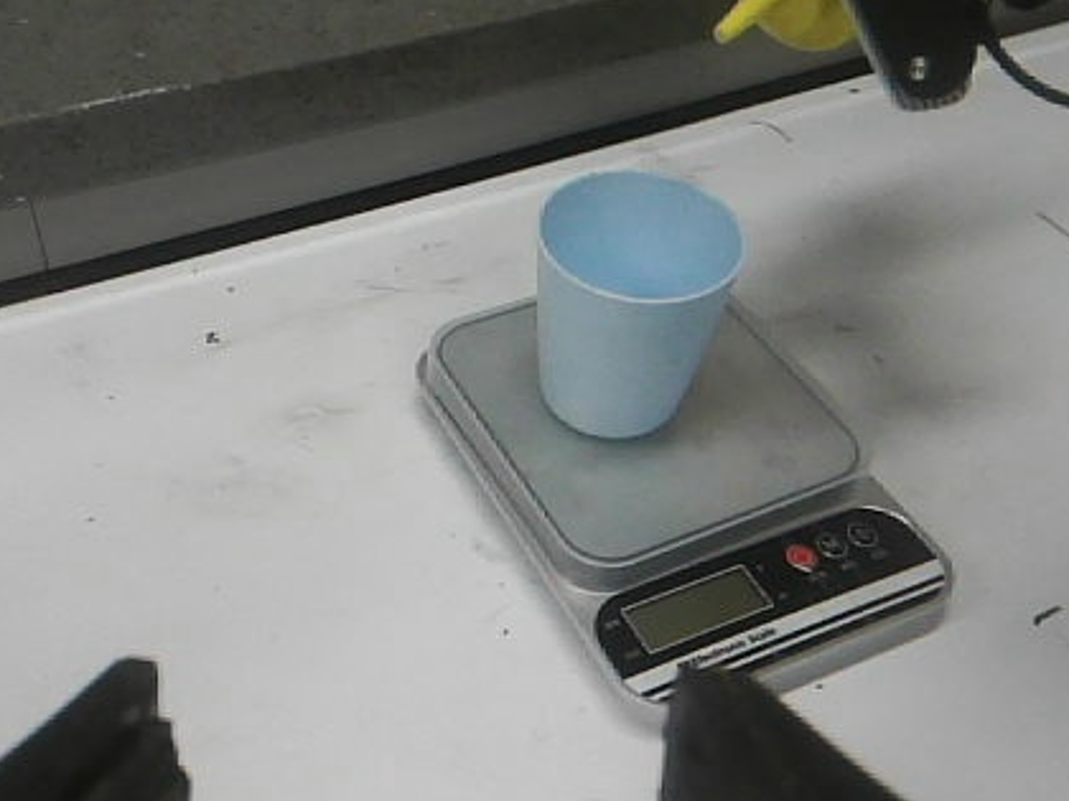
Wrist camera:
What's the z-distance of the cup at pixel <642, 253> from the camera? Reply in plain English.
The z-distance from the camera to the cup at pixel <642, 253> is 48.0 centimeters.
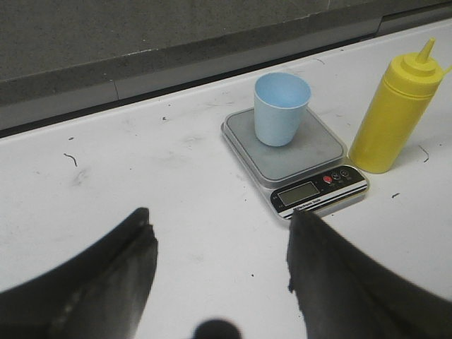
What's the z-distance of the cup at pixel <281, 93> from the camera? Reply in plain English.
The z-distance from the camera to the cup at pixel <281, 93> is 48.1 centimeters.
